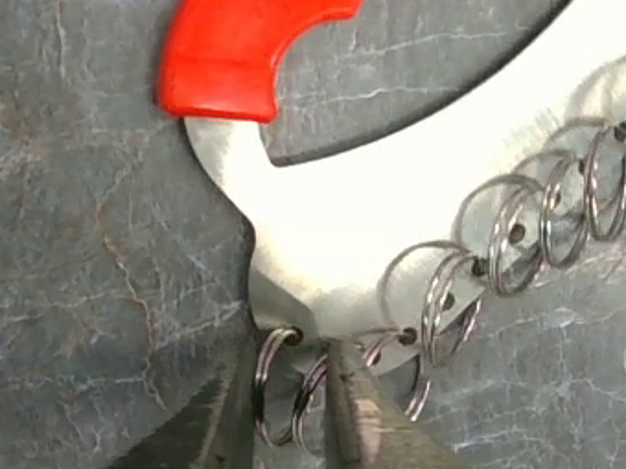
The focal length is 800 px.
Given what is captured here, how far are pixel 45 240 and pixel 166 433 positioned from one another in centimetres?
5.1

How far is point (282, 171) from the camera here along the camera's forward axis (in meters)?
0.15

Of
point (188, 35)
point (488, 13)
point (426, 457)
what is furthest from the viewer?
point (488, 13)

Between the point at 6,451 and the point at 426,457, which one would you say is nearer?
the point at 426,457

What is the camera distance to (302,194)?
0.485ft

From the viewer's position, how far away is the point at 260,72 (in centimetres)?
13.5

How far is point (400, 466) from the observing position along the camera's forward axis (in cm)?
8.9

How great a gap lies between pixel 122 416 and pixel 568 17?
115 mm

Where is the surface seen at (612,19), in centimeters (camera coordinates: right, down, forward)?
(5.9, -4.2, 15.8)

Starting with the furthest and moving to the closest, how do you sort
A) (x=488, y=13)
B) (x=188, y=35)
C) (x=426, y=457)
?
(x=488, y=13) > (x=188, y=35) > (x=426, y=457)

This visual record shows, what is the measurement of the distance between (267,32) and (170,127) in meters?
0.02

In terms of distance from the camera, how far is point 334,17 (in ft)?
0.45

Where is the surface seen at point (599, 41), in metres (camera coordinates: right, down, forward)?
(0.056, -0.038, 0.158)

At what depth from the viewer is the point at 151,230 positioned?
0.14 meters

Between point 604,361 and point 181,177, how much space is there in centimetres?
10.6

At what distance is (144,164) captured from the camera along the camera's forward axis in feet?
0.45

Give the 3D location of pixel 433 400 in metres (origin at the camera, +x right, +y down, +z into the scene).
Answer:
(0.026, 0.036, 0.170)

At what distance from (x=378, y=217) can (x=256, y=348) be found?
3.4cm

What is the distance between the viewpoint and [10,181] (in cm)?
13.2

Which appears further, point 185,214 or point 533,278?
point 533,278

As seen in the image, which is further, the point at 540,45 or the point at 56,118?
the point at 540,45

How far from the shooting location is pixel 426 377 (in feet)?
0.55
